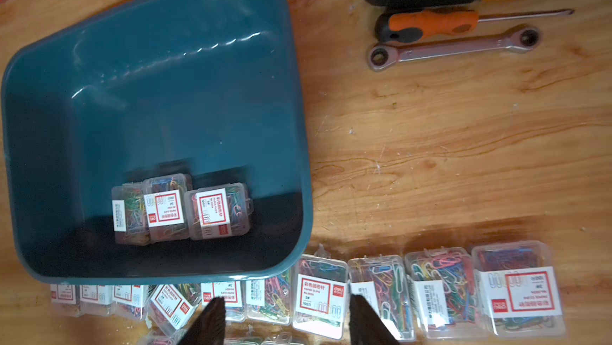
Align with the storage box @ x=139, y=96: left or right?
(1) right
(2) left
2

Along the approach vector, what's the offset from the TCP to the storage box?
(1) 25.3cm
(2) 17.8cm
1

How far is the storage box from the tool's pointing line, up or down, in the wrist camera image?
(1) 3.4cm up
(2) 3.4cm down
1

